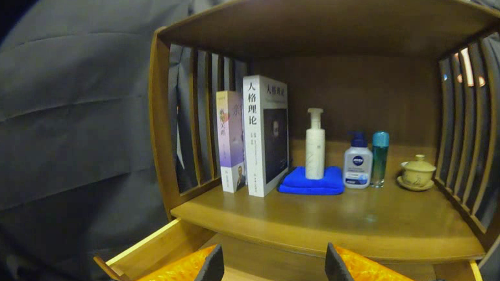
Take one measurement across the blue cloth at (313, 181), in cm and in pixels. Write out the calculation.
True size ≈ 12.7 cm
Endpoints: (282, 181), (342, 181)
Size in the image = 342 - 282 = 60 px
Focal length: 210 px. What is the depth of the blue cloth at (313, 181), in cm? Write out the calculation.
Depth = focal length · true size / size in the image = 210 · 12.7 / 60 = 44.5 cm
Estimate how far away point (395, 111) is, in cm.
46.7
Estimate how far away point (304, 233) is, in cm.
28.8
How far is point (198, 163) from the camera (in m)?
0.434
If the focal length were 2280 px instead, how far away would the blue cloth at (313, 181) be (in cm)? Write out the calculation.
Depth = focal length · true size / size in the image = 2280 · 12.7 / 60 = 482.6 cm
